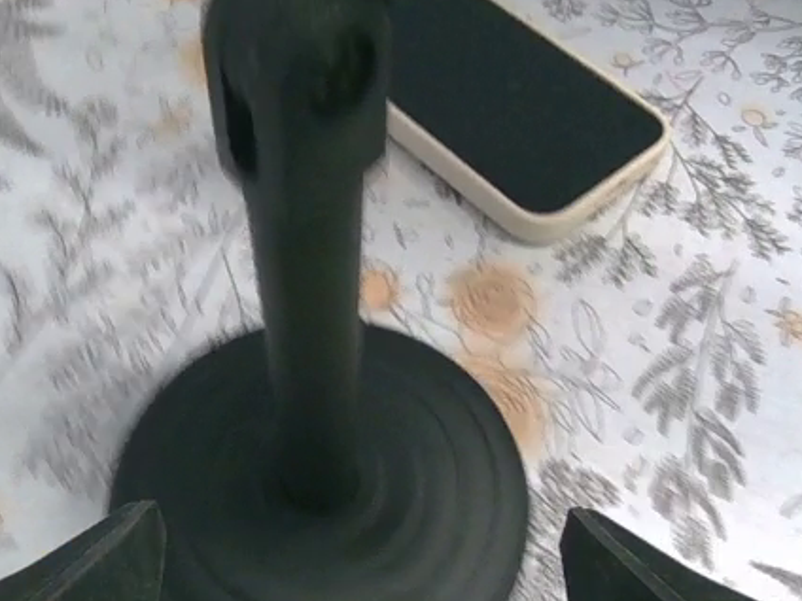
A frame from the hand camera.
### Does the end effector have to travel left to line up with the phone? Return a boolean.
False

### please estimate depth for the phone
In centimeters, please. Just the number.
28.1

